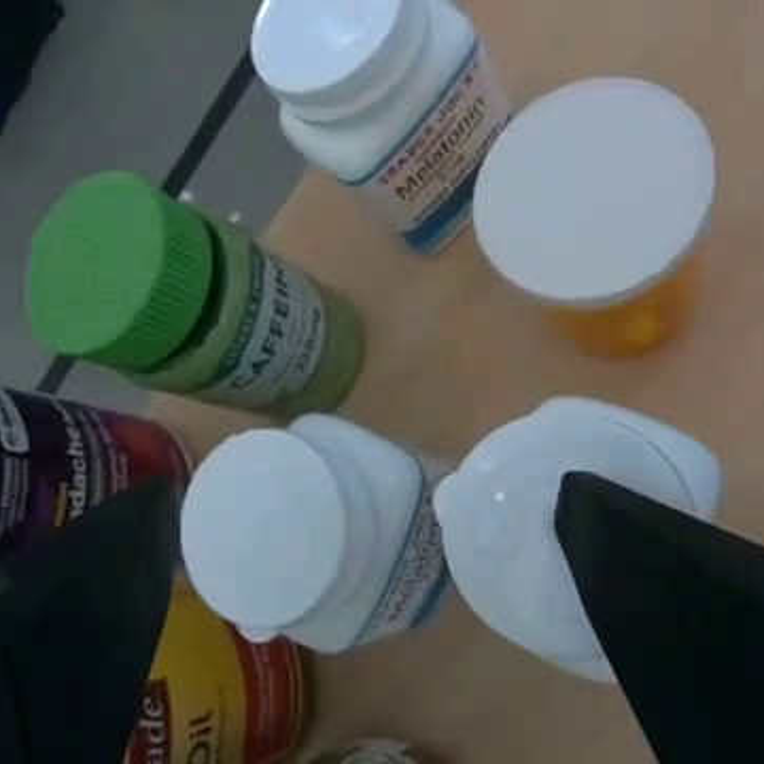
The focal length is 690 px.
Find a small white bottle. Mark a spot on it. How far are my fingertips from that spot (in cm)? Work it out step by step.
Where the fingertips would meet: pixel (373, 508), depth ≈ 11.0 cm
Small white bottle: pixel (310, 531), depth ≈ 12.6 cm
Forward = object depth - fingertip depth = 12.6 - 11.0 = 1.6 cm
Right of the fingertips ≈ -1.0 cm
Down from the fingertips ≈ 0.7 cm
Distance = √(forward² + right² + down²) = √(1.6² + (-1.0)² + 0.7²) = 2.0 cm
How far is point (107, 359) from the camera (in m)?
0.15
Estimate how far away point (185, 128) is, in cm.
166.9
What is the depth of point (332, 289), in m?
0.22
